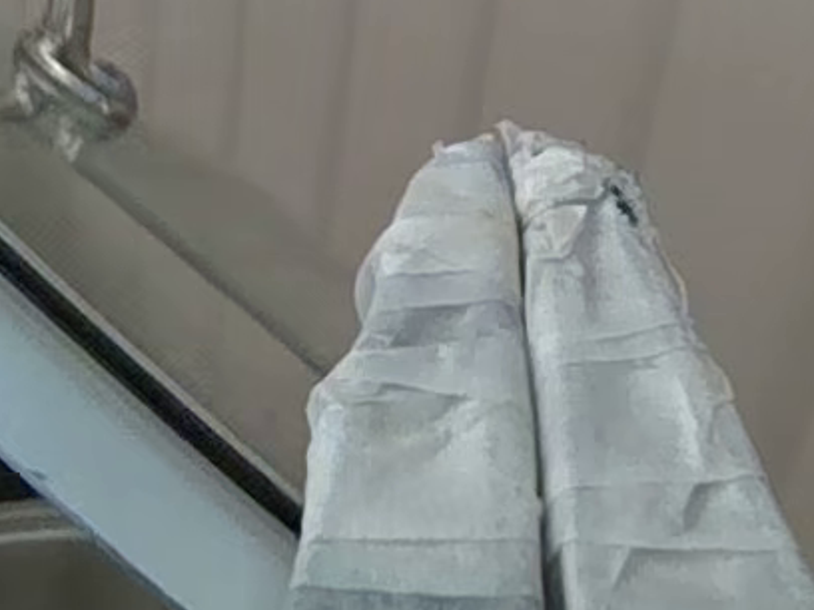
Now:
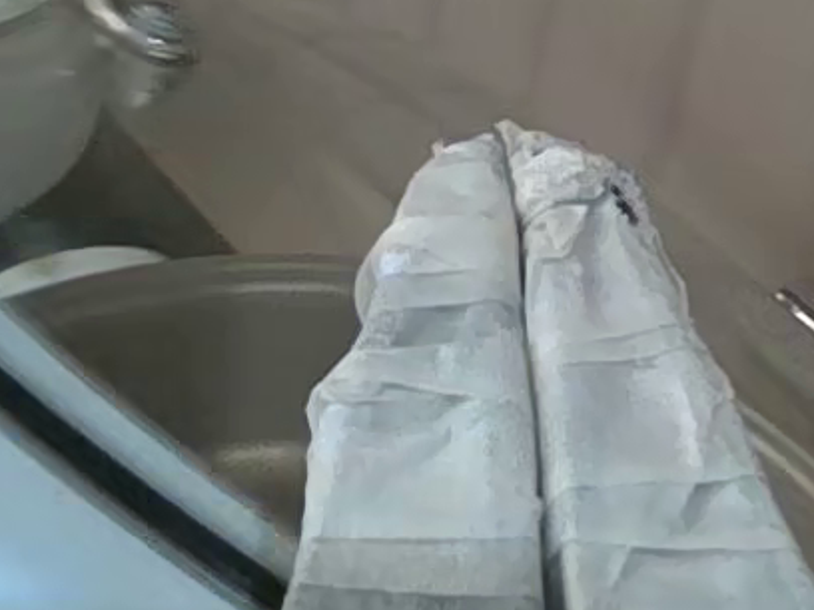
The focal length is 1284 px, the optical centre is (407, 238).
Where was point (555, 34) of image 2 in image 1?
[333, 255]
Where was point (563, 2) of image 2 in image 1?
[338, 226]
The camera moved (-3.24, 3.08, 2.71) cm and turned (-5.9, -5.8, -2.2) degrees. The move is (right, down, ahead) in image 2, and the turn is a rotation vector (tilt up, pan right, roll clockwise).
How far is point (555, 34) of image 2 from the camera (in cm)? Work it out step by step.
In image 1: (333, 255)
Lens distortion: small
With the camera's turn undone = (333, 255) rotated by (5.9, 5.8, 2.2) degrees = (465, 122)
Shift in x = 465 - 555 = -90 px
Pixels from centre = 465 - 407 = 58 px
Depth = (focal length * move right - pixels from centre * move ahead) / shift = (1284 * (-3.24) - 58 * 2.71) / (-90) = (-4160.16 - 157.18) / (-90) = -4317.34 / (-90) = 48.0 cm
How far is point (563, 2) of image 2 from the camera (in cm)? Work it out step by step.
In image 1: (338, 226)
Lens distortion: small
With the camera's turn undone = (338, 226) rotated by (5.9, 5.8, 2.2) degrees = (471, 93)
Shift in x = 471 - 563 = -92 px
Pixels from centre = 471 - 407 = 64 px
Depth = (focal length * move right - pixels from centre * move ahead) / shift = (1284 * (-3.24) - 64 * 2.71) / (-92) = (-4160.16 - 173.44) / (-92) = -4333.6 / (-92) = 47.1 cm
